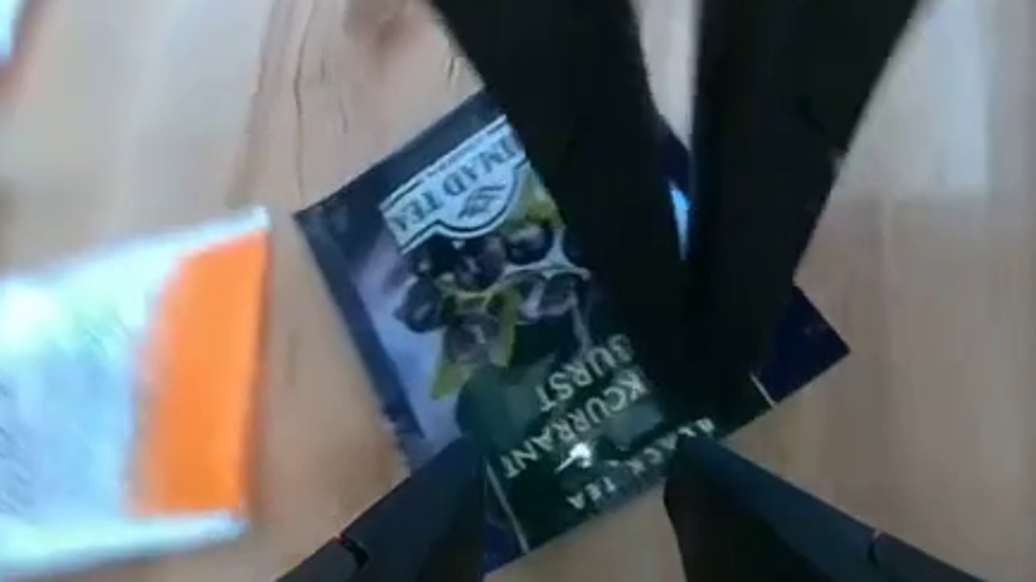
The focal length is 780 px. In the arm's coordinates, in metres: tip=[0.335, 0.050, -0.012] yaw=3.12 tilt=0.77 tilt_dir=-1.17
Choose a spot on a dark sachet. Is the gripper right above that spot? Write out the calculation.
Dark sachet: at (492, 347)
Going straight down, the gripper lands at: (594, 469)
Offset right in the picture ~ -0.012 m
Offset up in the picture ~ 0.018 m
Picture right, in the arm's axes = (cos(yaw), sin(yaw)) = (cos(3.12), sin(3.12)) = (-1.000, 0.022)
Picture up, in the arm's axes = (-sin(yaw), cos(yaw)) = (-0.022, -1.000)
Move = offset right * picture right + offset up * picture up = -0.012 * (-1.000, 0.022) + 0.018 * (-0.022, -1.000) = (0.012, -0.018) m
Target = tip + move = (0.335, 0.050) + (0.012, -0.018) = (0.347, 0.032) m
Length of the move = sqrt(0.012**2 + (-0.018)**2) = 0.022 m
Lined up (within 0.02 m)? 0.022 >= 0.02, so no
